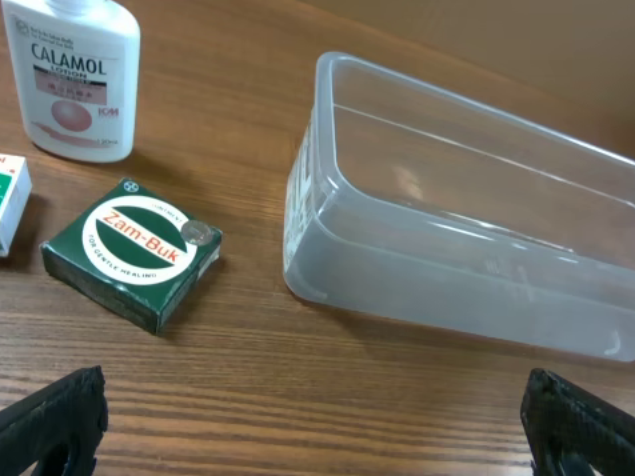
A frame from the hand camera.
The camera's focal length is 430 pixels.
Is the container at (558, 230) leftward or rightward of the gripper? Right
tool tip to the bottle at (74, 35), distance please 20.9 centimeters
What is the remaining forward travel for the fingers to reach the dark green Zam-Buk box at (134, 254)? 11.9 centimeters
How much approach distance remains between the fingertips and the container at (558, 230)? 28.9 centimeters
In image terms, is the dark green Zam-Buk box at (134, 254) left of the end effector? Yep
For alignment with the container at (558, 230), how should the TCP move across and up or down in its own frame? Right by 22.2 centimeters, down by 9.7 centimeters
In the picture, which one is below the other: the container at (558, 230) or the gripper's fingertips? The gripper's fingertips
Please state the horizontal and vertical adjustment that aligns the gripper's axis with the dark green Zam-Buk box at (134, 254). Left by 9.1 centimeters, down by 3.1 centimeters
